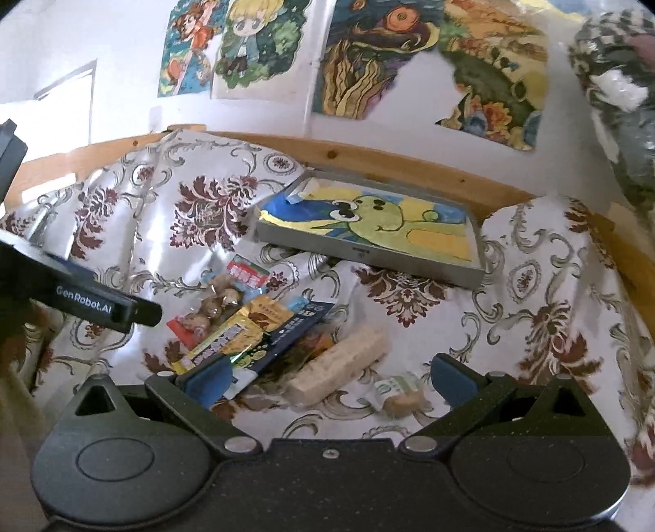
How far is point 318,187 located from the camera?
64.1cm

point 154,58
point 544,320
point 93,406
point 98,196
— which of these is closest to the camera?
point 93,406

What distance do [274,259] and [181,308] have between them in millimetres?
169

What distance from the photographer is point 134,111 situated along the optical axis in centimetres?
83.6

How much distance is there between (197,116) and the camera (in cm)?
77.3

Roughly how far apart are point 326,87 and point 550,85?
537 mm

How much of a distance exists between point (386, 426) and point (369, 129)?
0.621 m

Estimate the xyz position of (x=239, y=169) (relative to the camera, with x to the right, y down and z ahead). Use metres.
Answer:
(-0.168, -0.185, 0.551)

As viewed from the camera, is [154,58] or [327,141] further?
[154,58]

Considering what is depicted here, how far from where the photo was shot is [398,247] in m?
0.486

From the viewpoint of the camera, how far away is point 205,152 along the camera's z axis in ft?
1.797

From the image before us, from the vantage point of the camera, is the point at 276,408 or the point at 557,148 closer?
the point at 276,408

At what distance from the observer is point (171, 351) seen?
0.316 metres

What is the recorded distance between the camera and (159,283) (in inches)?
15.33

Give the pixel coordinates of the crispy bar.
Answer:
(340,368)

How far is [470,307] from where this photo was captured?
0.389 metres

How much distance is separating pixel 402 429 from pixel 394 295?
189 mm

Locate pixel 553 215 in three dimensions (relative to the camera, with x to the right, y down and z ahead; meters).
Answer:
(0.377, -0.090, 0.408)

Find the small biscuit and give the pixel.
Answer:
[400, 393]
